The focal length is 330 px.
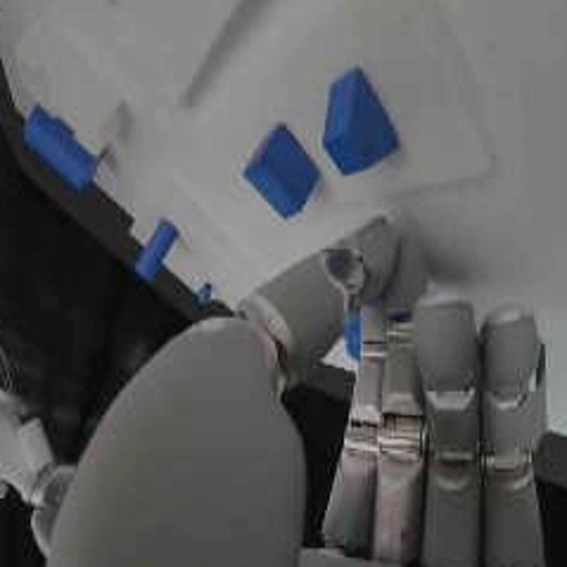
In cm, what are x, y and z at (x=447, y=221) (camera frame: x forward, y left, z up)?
(10.7, -5.8, 2.0)

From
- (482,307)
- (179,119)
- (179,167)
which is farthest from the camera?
(179,167)

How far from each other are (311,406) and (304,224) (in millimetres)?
764

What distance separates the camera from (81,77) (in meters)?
0.150

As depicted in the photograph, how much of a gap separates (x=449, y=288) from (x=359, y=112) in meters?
0.082

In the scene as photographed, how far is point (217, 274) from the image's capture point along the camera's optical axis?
0.269 meters

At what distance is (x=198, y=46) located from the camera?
103 mm

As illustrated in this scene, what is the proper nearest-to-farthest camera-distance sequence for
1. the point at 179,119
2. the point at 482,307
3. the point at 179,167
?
the point at 482,307
the point at 179,119
the point at 179,167

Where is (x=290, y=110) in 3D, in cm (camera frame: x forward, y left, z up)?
(10.4, -0.2, 4.7)

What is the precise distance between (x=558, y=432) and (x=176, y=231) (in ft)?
0.945

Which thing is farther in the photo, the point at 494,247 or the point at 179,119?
the point at 179,119

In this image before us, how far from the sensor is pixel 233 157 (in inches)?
5.81

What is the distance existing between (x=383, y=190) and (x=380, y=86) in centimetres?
3.3

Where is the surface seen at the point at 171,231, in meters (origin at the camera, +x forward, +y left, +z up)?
(0.230, 0.082, 0.032)

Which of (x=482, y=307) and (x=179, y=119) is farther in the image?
(x=179, y=119)

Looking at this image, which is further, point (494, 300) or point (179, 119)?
point (179, 119)

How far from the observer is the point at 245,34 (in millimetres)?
99

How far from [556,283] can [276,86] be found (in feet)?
0.362

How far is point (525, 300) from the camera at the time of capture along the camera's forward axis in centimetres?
10.4

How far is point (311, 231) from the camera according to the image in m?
0.164

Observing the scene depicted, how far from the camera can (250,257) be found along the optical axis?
0.767 ft

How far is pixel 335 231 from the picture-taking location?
15.3cm
